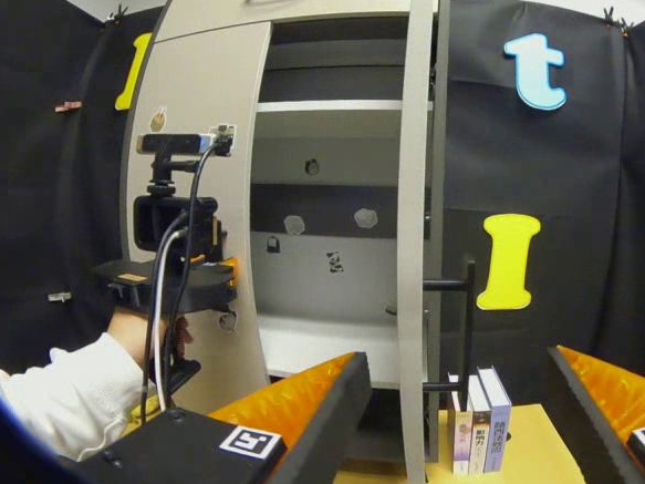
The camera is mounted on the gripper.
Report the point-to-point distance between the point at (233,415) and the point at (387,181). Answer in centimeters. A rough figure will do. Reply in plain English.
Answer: ~60 cm
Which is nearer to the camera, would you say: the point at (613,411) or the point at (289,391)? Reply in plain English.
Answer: The point at (613,411) is in front.
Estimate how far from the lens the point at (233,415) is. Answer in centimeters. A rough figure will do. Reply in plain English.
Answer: I'd estimate 9 cm.
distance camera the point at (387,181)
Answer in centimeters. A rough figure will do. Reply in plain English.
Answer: About 64 cm from the camera.
